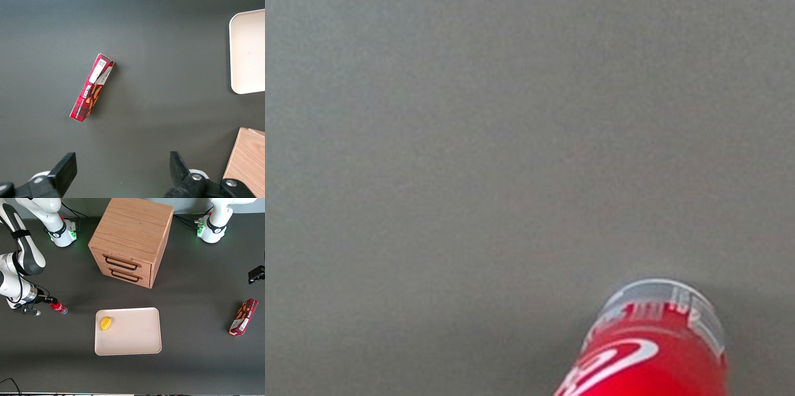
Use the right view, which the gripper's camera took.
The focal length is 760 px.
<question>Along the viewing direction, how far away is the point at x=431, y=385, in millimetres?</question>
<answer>300</answer>
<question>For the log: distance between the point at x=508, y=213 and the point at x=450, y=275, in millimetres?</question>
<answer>34</answer>
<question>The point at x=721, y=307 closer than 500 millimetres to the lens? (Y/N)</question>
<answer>Y</answer>
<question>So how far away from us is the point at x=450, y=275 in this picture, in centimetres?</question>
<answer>29.5</answer>
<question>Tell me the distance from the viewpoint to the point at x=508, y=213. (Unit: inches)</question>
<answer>11.3</answer>
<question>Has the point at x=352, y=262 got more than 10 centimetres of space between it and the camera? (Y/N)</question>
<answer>Y</answer>
